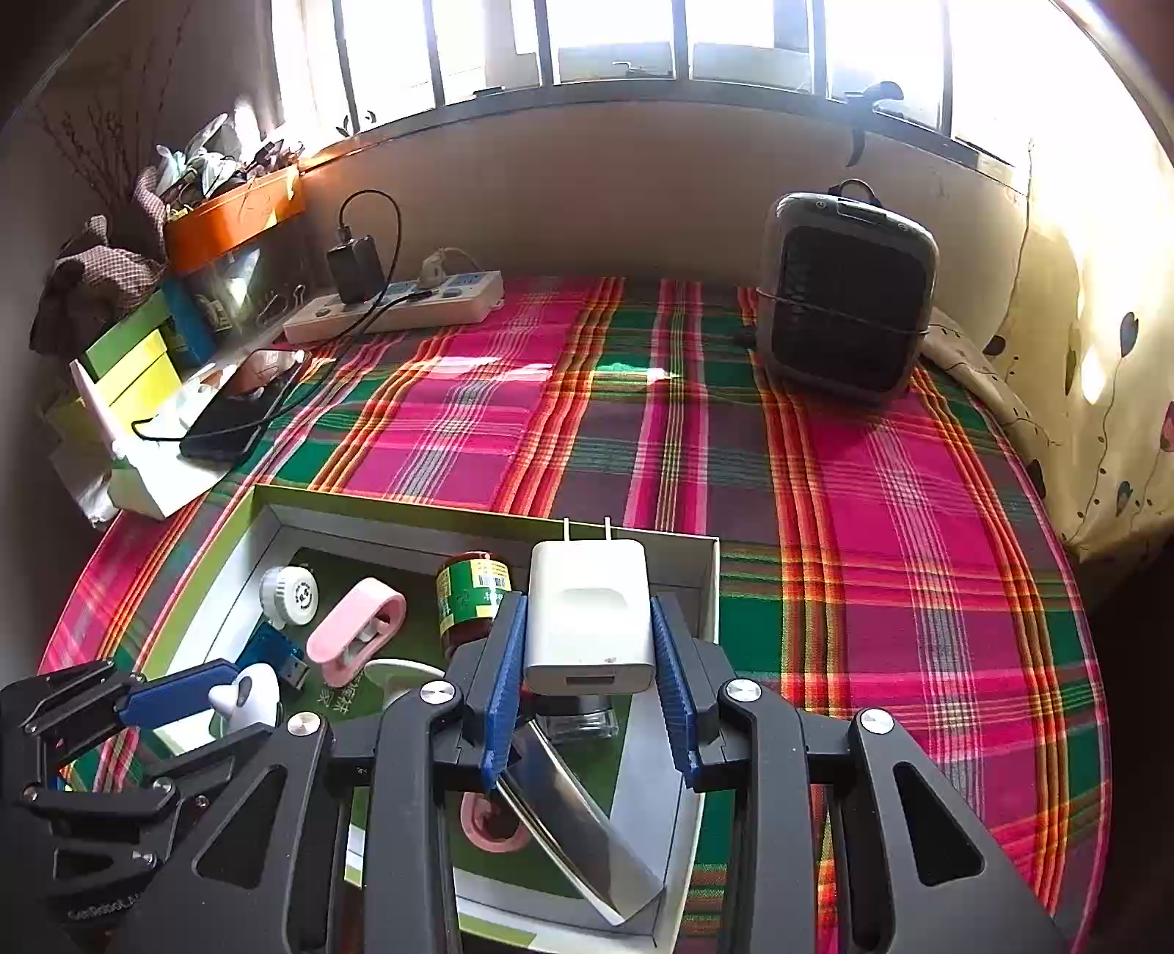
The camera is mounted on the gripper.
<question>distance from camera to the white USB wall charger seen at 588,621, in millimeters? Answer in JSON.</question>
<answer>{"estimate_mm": 107}</answer>
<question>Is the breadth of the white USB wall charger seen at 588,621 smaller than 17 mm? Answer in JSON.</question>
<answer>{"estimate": false}</answer>
